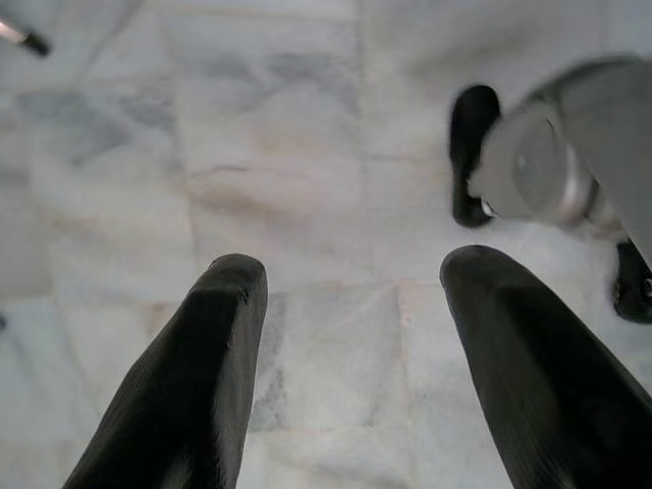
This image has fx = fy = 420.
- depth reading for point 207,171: 643 millimetres.
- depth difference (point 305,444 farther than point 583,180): 489 millimetres.
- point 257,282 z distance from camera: 93 millimetres.
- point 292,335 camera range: 681 millimetres.
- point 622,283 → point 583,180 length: 471 millimetres.
